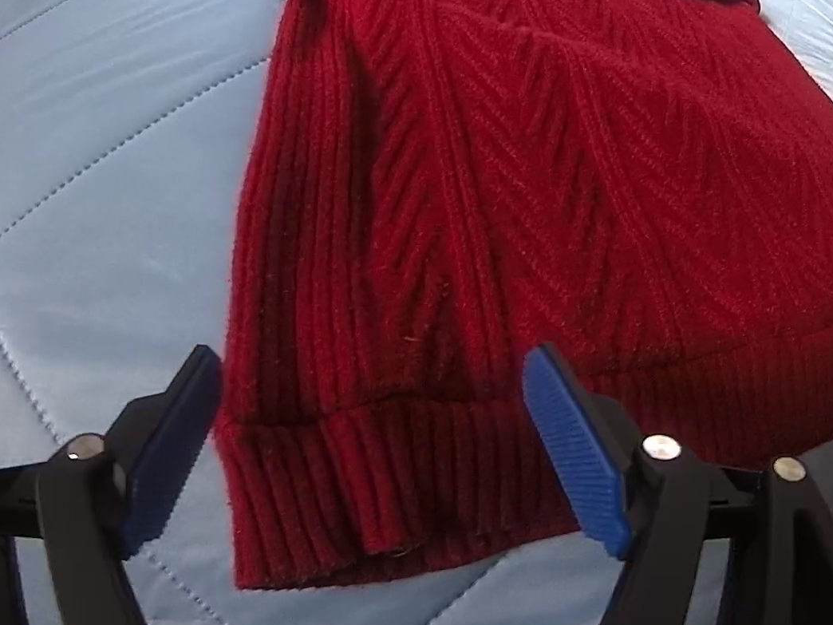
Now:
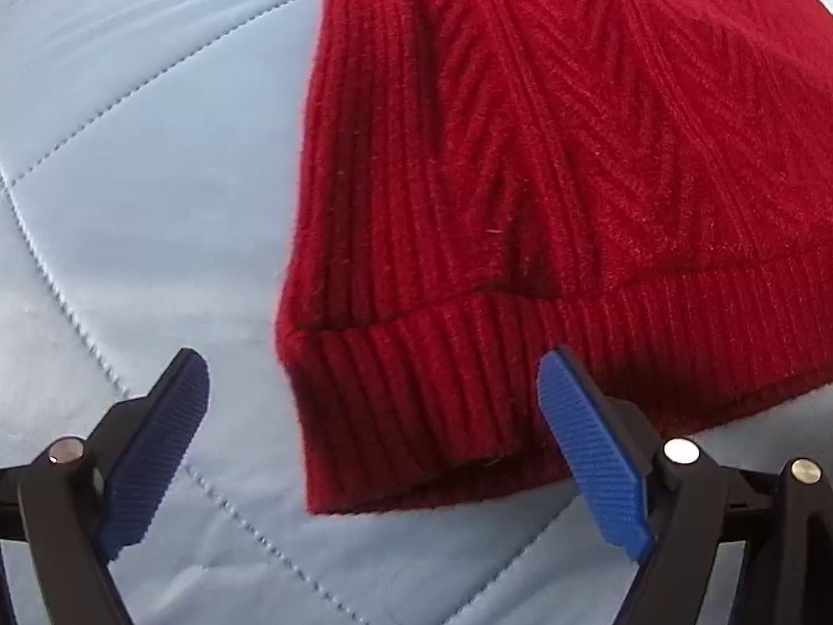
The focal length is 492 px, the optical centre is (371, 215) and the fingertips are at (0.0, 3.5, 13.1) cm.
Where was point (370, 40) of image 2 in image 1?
[307, 128]
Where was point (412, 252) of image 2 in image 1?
[332, 357]
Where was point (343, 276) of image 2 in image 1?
[273, 375]
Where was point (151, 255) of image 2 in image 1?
[99, 342]
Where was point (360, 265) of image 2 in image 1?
[288, 366]
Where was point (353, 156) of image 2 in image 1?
[282, 258]
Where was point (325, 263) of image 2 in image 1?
[257, 362]
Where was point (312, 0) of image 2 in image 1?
[258, 75]
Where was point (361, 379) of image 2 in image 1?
[288, 472]
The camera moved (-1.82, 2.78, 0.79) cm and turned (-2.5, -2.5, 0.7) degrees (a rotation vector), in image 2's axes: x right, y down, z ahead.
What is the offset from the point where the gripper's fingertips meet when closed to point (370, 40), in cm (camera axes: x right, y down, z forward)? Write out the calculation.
Match in image 1: (307, 128)
Lens distortion: too large to triangulate
Estimated depth ~ 19.5 cm
Right of the camera ~ 0.0 cm
Down from the camera ~ -7.3 cm
Offset = (right, down, depth) - fingertips = (0.0, -7.3, 19.5) - (0.0, 3.5, 13.1) = (0.0, -10.8, 6.4) cm
Would closing now pinch that exact spot? no
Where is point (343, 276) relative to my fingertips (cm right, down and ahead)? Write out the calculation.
Match in image 1: (273, 375)
Lens distortion: too large to triangulate
Estimated depth ~ 13.7 cm
Right of the camera = (x - centre x) * depth / focal length = (343 - 371) * 13.7 / 492 = -0.8 cm
Down from the camera = (y - centre y) * depth / focal length = (276 - 215) * 13.7 / 492 = 1.7 cm
Offset = (right, down, depth) - fingertips = (-0.8, 1.7, 13.7) - (0.0, 3.5, 13.1) = (-0.8, -1.8, 0.6) cm
Would closing now pinch that exact spot? maybe
